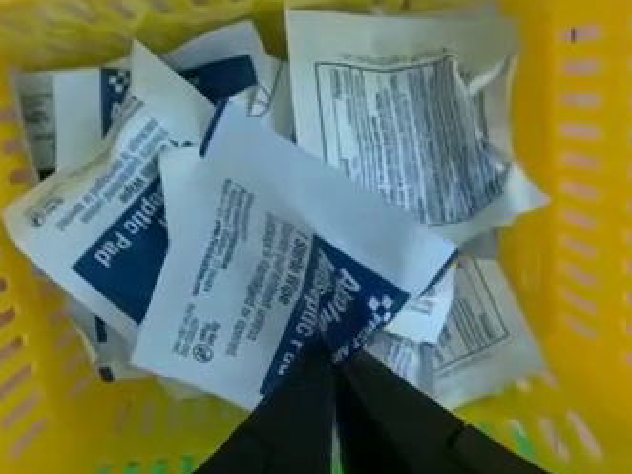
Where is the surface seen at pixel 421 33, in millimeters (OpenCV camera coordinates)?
(22, -42, 132)

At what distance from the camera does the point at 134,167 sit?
0.13 meters

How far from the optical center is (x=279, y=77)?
0.13 metres

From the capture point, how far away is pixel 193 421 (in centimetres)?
15.8

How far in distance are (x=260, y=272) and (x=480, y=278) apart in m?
0.06

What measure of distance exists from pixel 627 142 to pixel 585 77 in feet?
0.06

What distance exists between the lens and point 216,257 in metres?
0.12

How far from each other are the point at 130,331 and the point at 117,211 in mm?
26

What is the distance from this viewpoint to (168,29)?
128 millimetres

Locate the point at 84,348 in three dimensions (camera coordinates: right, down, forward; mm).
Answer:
(-59, 28, 153)

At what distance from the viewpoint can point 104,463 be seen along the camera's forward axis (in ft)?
0.49

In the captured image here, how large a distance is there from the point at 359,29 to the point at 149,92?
0.149 feet

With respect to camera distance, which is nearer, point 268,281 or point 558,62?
point 268,281

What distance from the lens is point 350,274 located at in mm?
114

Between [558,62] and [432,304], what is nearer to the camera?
[432,304]

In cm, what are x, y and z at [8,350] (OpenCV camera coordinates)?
(-6.8, 2.5, 13.1)

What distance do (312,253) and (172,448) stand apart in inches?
2.76

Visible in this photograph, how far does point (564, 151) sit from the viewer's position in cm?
15.0

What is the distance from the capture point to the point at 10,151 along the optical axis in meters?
0.14

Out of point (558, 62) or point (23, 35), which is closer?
point (23, 35)

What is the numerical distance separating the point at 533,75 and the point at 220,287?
0.296 ft
